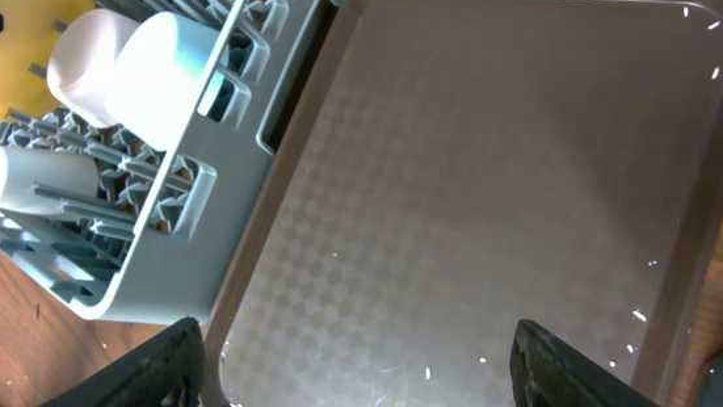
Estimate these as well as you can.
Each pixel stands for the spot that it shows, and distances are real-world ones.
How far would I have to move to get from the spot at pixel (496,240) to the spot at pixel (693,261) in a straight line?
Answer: A string stretched from the spot at pixel (496,240) to the spot at pixel (693,261) would measure 10.7 cm.
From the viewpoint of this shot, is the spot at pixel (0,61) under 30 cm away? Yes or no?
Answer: No
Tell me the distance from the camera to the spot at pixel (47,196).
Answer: From where the picture was taken, the spot at pixel (47,196) is about 38.3 cm away.
